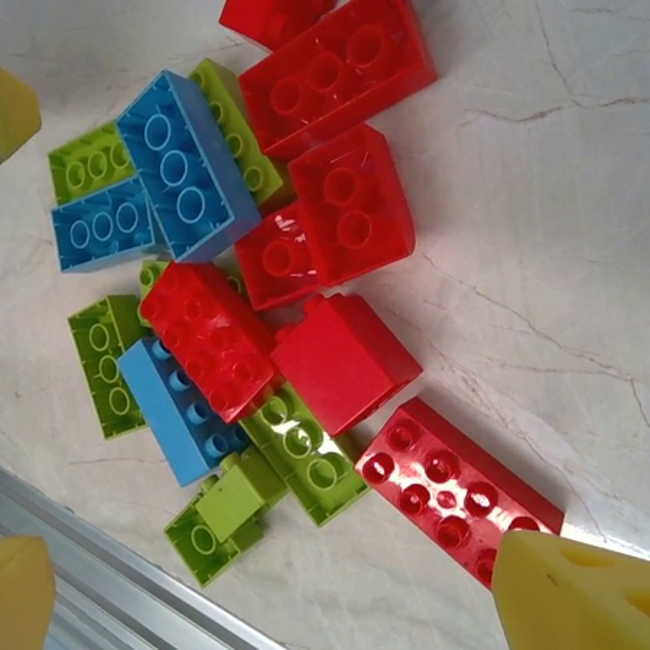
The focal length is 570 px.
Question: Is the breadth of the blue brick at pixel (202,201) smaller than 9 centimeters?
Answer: Yes.

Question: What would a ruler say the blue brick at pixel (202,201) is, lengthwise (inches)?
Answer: About 2.6 inches.

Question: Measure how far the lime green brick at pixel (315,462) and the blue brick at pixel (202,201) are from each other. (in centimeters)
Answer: About 10.9 centimeters.

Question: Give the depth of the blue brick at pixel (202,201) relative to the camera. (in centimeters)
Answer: About 20.4 centimeters.

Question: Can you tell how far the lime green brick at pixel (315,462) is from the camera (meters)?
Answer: About 0.226 meters.

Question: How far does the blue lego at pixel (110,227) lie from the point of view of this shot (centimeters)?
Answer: About 25.6 centimeters.

